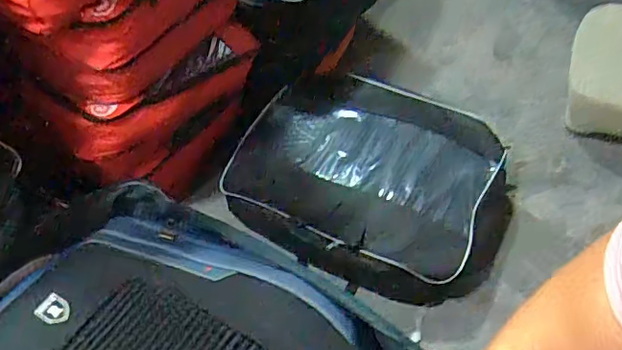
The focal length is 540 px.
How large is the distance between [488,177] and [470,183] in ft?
0.176

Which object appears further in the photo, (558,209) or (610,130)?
(610,130)

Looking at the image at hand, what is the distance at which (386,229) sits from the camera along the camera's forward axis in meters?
1.312

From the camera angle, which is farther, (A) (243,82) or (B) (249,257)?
(A) (243,82)

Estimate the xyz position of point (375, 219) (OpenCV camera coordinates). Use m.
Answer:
(0.159, 0.109, 1.329)

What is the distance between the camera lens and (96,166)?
3.966 ft

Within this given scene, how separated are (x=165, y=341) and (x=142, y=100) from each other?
1.821ft

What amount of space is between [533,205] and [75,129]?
48.28 inches

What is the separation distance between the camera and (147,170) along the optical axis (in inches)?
51.64

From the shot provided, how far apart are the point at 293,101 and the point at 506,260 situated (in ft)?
2.382

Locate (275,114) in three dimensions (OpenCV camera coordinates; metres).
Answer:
(-0.097, -0.167, 1.504)

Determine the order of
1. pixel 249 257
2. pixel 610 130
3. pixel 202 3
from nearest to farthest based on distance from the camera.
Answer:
pixel 249 257 < pixel 202 3 < pixel 610 130

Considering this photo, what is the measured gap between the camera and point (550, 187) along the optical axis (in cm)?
163.0

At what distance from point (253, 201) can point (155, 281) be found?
51.1 centimetres

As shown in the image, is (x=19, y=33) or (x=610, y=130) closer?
(x=19, y=33)

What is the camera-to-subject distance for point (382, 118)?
1484 millimetres

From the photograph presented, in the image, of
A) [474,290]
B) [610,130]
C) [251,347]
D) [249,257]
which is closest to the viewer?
[251,347]

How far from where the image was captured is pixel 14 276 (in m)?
0.958

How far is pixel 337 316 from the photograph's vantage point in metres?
0.878

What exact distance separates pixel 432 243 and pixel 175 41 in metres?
0.746

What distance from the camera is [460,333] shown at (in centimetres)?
135.6

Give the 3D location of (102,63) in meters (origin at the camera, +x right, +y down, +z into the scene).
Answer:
(-0.406, -0.216, 1.053)

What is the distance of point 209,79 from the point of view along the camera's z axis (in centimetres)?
125.5
